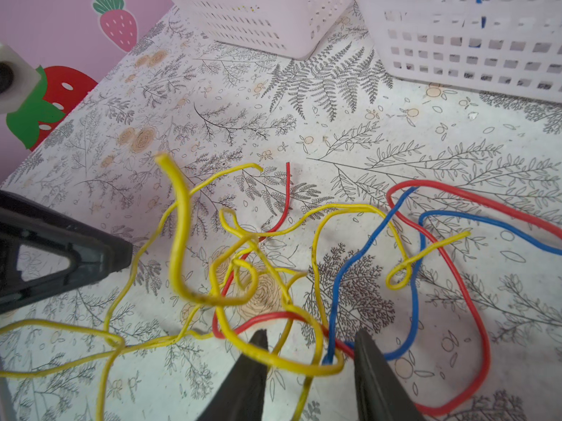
whats the distance to the white basket at (540, 49) from the gripper fingers
=> About 183 mm from the white basket at (540, 49).
